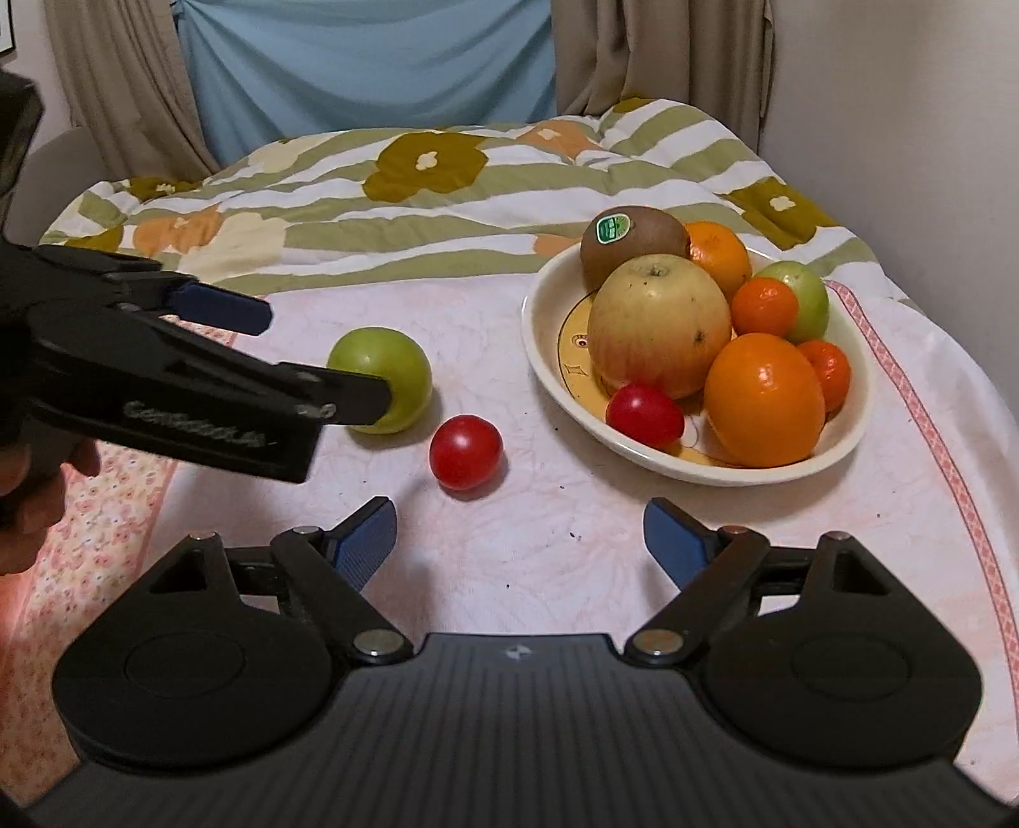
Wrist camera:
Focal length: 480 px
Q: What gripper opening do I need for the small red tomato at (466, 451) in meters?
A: 0.033 m
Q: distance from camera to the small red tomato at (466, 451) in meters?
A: 0.199 m
